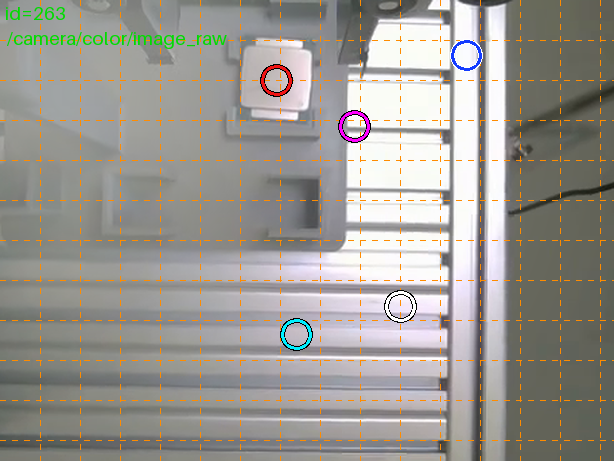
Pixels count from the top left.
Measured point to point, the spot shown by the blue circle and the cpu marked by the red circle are 129 mm apart.
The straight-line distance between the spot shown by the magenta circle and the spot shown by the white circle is 120 mm.
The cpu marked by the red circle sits 319 mm from the camera.
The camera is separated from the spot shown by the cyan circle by 343 mm.
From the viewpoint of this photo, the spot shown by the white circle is 346 mm away.
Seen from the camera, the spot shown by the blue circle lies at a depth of 347 mm.
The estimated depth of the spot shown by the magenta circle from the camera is 344 mm.
